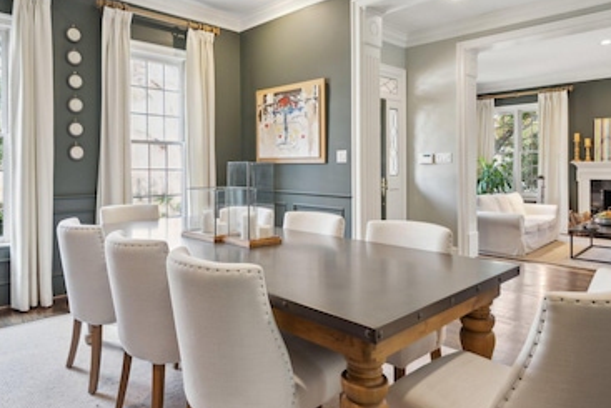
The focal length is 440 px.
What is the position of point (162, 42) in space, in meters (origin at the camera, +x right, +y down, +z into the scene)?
(-1.46, -1.63, 4.20)

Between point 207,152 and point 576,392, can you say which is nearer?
point 576,392

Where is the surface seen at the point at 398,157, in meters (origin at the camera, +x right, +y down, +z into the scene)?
(1.16, -0.62, 5.78)

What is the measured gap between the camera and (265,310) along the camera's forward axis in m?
1.32

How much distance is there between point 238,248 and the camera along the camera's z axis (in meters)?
2.17

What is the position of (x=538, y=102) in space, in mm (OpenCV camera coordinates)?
(4145, -1868, 8249)

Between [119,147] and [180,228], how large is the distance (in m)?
1.50

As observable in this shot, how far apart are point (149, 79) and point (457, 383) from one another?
391 centimetres

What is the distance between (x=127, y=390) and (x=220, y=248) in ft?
3.08

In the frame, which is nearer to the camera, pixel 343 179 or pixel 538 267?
pixel 343 179

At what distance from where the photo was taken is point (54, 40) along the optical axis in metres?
3.45

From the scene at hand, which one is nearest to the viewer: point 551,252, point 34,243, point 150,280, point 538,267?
point 150,280

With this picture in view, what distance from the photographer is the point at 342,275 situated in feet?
5.52

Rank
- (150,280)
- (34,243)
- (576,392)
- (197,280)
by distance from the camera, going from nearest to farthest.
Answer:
(576,392) < (197,280) < (150,280) < (34,243)

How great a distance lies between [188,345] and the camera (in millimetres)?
1426

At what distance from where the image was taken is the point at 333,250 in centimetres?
215

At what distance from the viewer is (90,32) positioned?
3.67 m

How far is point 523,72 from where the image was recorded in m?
7.54

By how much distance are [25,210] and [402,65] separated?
4568mm

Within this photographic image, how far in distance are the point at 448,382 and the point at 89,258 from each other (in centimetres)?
170

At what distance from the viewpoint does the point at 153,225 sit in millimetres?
2851

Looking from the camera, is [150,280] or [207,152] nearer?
[150,280]

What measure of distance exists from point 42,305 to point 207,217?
2054mm
